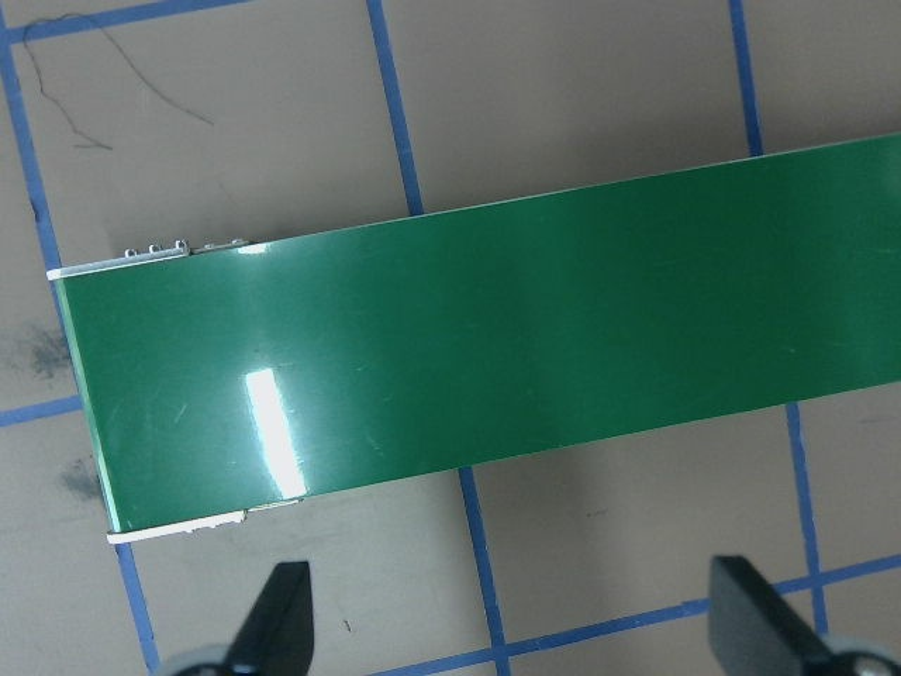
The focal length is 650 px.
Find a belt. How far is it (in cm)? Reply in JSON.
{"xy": [492, 366], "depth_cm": 38.5}
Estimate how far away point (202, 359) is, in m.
0.374
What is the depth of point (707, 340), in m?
0.393
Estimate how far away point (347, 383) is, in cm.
38.0
